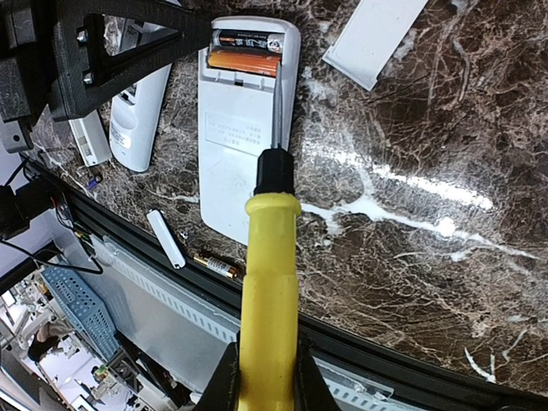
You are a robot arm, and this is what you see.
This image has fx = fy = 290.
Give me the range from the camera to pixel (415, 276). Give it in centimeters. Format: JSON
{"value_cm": 15.3}
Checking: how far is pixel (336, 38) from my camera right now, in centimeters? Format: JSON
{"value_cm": 11.5}
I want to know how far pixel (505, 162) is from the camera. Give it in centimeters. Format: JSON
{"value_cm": 10.0}
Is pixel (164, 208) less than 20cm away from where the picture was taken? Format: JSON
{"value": false}
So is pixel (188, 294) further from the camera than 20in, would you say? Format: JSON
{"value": false}
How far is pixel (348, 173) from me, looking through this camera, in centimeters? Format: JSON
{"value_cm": 14.7}
